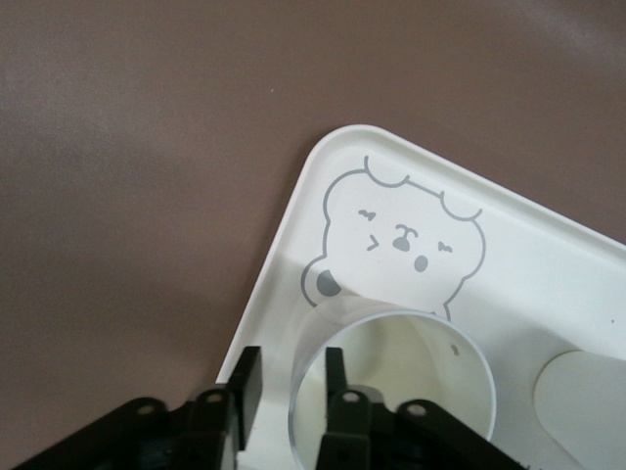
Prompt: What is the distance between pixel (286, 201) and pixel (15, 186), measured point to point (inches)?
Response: About 5.4 in, straight-line.

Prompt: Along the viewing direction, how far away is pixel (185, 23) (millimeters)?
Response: It's about 199 mm away.

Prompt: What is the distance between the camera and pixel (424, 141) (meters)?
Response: Maybe 0.220 m.

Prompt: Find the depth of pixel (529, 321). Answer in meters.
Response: It's roughly 0.229 m from the lens.

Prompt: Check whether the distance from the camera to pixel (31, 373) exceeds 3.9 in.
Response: yep

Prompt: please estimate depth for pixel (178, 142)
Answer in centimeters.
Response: Pixel (178, 142) sits about 20.0 cm away.

